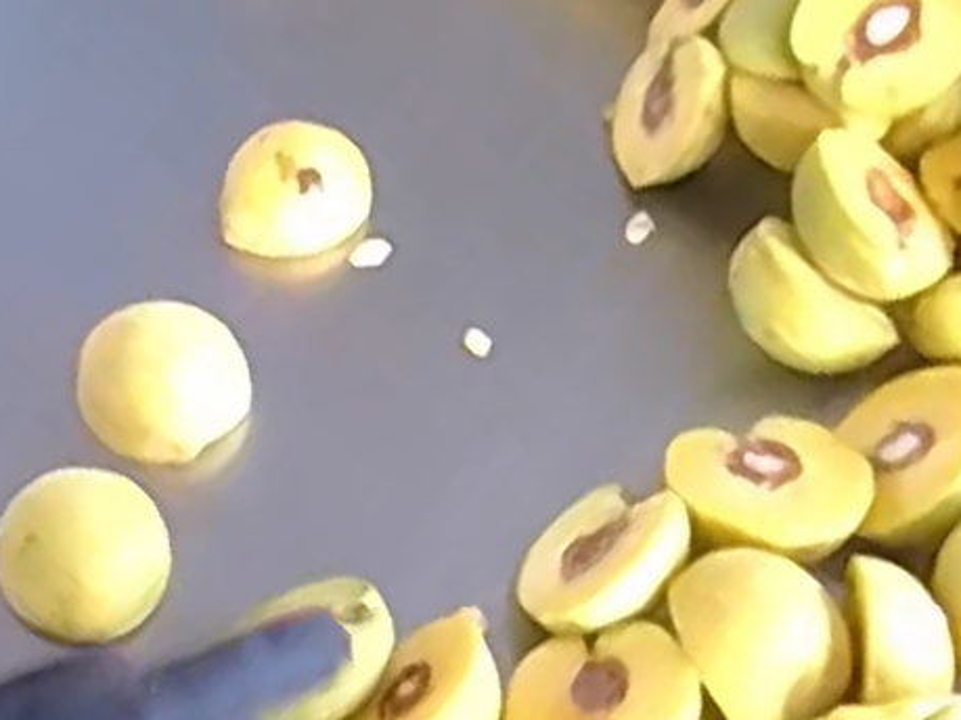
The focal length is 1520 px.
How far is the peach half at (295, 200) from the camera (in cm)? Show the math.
Endpoints: (218, 193), (374, 192)
Real size: about 6.5 cm
Size in the image = sqrt((374 - 218)^2 + (193 - 192)^2) = 156 px
Depth = focal length * real size / size in the image = 1520 * 6.5 / 156 = 63.3 cm
